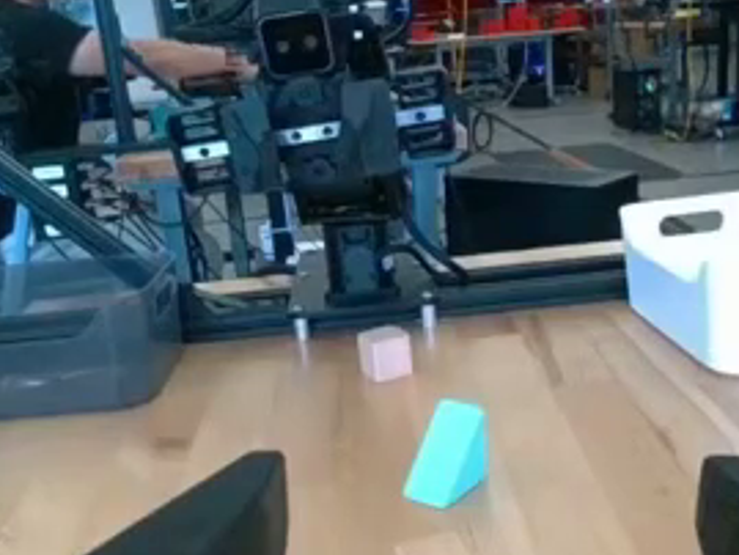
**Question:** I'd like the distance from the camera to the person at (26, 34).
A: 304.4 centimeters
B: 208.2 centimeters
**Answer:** B

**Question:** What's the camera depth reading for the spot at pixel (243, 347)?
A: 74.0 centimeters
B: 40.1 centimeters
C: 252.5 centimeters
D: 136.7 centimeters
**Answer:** A

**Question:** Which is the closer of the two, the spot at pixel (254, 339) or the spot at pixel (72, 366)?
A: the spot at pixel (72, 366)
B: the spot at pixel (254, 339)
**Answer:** A

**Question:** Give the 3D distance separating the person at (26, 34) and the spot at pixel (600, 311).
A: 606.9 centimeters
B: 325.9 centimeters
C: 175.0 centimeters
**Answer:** C

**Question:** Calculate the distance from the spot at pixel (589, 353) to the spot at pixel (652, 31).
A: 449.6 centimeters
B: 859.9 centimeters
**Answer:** A

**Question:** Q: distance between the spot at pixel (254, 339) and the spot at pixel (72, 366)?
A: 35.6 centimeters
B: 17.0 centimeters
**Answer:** B

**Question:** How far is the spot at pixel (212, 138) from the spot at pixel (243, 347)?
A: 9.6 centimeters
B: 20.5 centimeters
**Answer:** B

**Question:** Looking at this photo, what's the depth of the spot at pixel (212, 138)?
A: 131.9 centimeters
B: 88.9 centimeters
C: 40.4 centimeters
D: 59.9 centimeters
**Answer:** D

